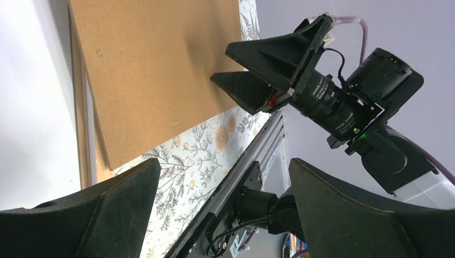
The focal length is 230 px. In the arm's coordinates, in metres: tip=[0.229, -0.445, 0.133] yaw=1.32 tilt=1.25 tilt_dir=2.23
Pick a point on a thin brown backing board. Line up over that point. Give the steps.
Thin brown backing board: at (154, 43)
Spot straight below the gripper: (116, 151)
Error right in the image: about 0.046 m
Error up in the image: about 0.108 m
Image right, in the arm's axes = (cos(yaw), sin(yaw)) = (cos(1.32), sin(1.32)) = (0.248, 0.969)
Image up, in the arm's axes = (-sin(yaw), cos(yaw)) = (-0.969, 0.248)
Move = error right * image right + error up * image up = 0.046 * (0.248, 0.969) + 0.108 * (-0.969, 0.248) = (-0.093, 0.071) m
Goal = tip + move = (0.229, -0.445) + (-0.093, 0.071) = (0.136, -0.374) m
Length of the move = sqrt((-0.093)^2 + 0.071^2) = 0.117 m
Lined up before moving (within 0.02 m)? 0.117 >= 0.02, so no
